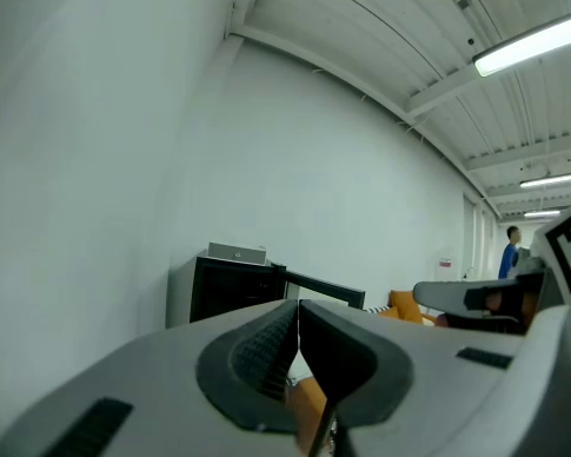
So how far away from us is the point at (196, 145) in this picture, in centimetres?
approx. 93.4 cm
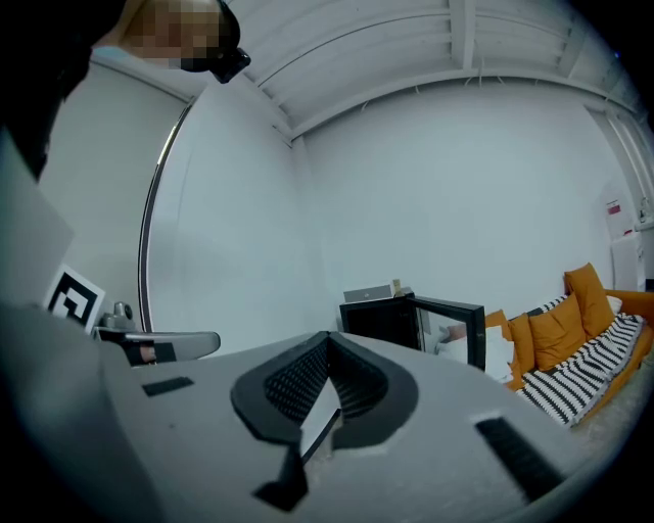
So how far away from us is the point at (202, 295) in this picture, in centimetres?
approx. 50.6 cm
